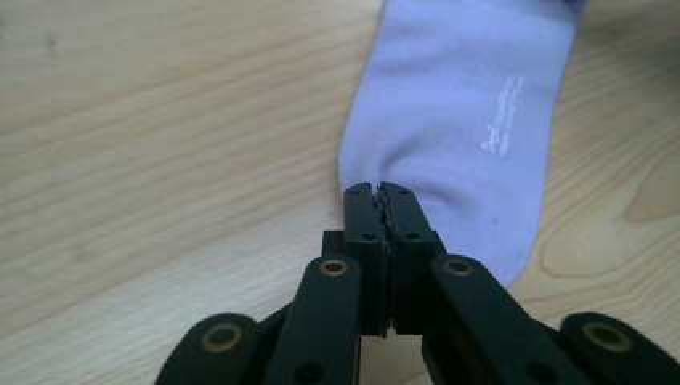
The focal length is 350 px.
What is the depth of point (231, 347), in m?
0.055
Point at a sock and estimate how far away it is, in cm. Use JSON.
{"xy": [467, 97], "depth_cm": 13.7}
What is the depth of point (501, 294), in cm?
6.3
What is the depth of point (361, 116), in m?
0.132
